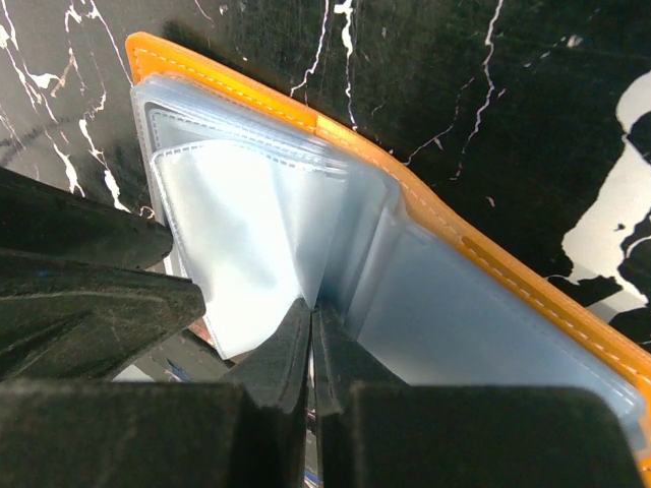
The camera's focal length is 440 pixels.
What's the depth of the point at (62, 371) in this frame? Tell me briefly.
4.3 inches.

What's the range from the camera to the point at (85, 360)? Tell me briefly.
Close to 4.4 inches.

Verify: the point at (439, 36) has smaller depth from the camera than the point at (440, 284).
Yes.

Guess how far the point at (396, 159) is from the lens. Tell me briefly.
It's roughly 3.9 inches from the lens.

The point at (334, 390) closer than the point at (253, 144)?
Yes.

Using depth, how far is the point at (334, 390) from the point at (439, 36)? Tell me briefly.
Best guess: 2.5 inches.

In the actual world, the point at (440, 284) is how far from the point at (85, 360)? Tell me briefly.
Around 3.6 inches.

